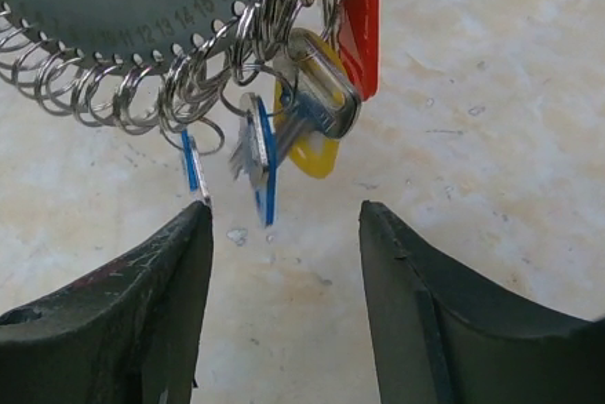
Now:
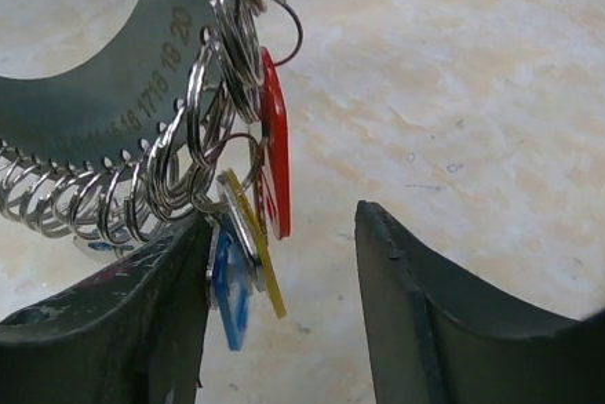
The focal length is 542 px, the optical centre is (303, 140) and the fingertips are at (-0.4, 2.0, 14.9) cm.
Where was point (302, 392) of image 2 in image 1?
[325, 343]
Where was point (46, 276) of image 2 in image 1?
[60, 240]
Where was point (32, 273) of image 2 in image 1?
[47, 238]
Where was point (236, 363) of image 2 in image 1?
[256, 317]
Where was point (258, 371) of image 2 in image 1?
[279, 325]
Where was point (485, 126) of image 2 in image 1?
[508, 66]
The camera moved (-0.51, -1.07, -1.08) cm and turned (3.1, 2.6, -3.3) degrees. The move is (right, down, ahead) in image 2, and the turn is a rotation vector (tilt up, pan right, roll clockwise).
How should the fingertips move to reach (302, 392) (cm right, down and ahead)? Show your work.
Same point in image 1: (325, 343)
Lens distortion: small
With the camera's turn undone = (325, 343) rotated by (-3.1, -2.6, 3.3) degrees = (288, 377)
Disparity in y = 377 − 392 = -15 px
Pixels from centre = 377 − 140 = 237 px
Depth = (focal length × move down − pixels from centre × move ahead) ÷ disparity = (542 × (-1.07) − 237 × (-1.08)) ÷ (-15) = (-579.94 − (-255.96)) ÷ (-15) = -323.98 ÷ (-15) = 21.6 cm
Right of the camera = (x − centre x) × depth ÷ focal length = (302 − 303) × 21.6 ÷ 542 = 0.0 cm
Down from the camera = (y − centre y) × depth ÷ focal length = (392 − 140) × 21.6 ÷ 542 = 10.0 cm
Offset = (right, down, depth) − fingertips = (0.0, 10.0, 21.6) − (-0.4, 2.0, 14.9) = (0.4, 8.0, 6.7) cm
If I closed now, would that point be between the fingertips? no
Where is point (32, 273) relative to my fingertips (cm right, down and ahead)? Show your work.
Same point in image 1: (47, 238)
Lens distortion: small
With the camera's turn undone = (47, 238) rotated by (-3.1, -2.6, 3.3) degrees = (7, 255)
Disparity in x = 7 − 32 = -25 px
Pixels from centre = 7 − 303 = -296 px
Depth = (focal length × move right − pixels from centre × move ahead) ÷ disparity = (542 × (-0.51) − (-296) × (-1.08)) ÷ (-25) = (-276.42 − 319.68) ÷ (-25) = -596.1 ÷ (-25) = 23.8 cm
Right of the camera = (x − centre x) × depth ÷ focal length = (32 − 303) × 23.8 ÷ 542 = -11.9 cm
Down from the camera = (y − centre y) × depth ÷ focal length = (273 − 140) × 23.8 ÷ 542 = 5.8 cm
Offset = (right, down, depth) − fingertips = (-11.9, 5.8, 23.8) − (-0.4, 2.0, 14.9) = (-11.5, 3.8, 8.9) cm
If I closed now, would that point be between the fingertips? no
